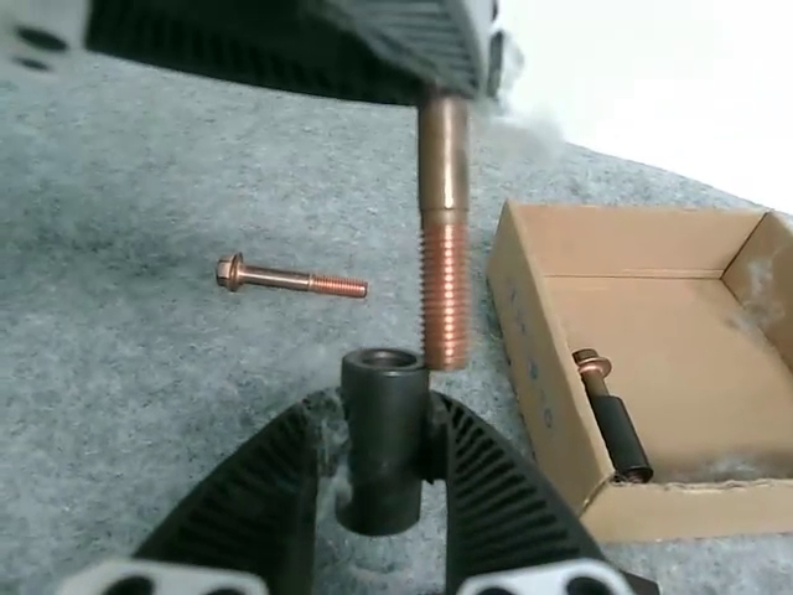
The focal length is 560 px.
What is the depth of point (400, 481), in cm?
11.2
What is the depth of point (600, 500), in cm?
18.3
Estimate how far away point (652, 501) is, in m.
0.185
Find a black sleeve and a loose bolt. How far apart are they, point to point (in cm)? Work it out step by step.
Black sleeve: at (384, 428), depth ≈ 11.0 cm
Loose bolt: at (291, 277), depth ≈ 28.7 cm
Offset in the image plane ≈ 6.7 cm
Depth offset = 28.7 - 11.0 = 17.7 cm
Total distance = √(offset in the image plane² + depth offset²) = √(6.7² + 17.7²) = 18.9 cm
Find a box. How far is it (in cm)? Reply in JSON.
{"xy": [532, 335], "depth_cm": 24.0}
